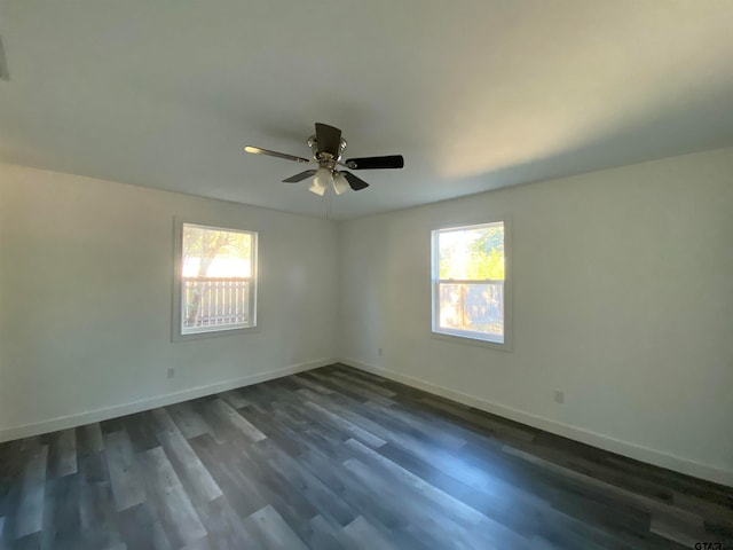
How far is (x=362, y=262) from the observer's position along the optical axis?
16.6 ft

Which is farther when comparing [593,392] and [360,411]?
[360,411]

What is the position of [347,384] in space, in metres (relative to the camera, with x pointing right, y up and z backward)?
(-0.28, -1.60, -4.29)

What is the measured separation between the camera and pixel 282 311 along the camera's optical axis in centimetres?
469

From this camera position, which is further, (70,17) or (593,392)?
(593,392)

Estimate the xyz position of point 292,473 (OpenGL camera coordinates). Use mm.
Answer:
(-585, -1573, -2326)

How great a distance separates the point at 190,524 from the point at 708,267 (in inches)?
163

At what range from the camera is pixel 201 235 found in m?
4.03

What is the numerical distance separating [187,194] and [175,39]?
2.79 meters

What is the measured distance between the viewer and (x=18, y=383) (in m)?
2.81

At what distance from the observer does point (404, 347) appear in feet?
14.4

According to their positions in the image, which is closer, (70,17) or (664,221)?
(70,17)

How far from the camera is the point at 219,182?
323 cm

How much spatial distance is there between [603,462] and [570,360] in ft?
2.81

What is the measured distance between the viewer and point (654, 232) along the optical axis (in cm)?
253

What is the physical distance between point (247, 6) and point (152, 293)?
3410mm

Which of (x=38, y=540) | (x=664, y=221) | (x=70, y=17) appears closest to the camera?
(x=70, y=17)

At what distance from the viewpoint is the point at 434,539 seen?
1.74 metres

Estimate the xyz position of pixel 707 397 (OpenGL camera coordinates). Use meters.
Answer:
(2.68, -0.96, -2.31)

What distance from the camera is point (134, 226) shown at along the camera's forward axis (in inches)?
134

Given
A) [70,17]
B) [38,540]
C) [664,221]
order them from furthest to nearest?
1. [664,221]
2. [38,540]
3. [70,17]

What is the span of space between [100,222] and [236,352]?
220 cm

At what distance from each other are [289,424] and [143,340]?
6.55 feet
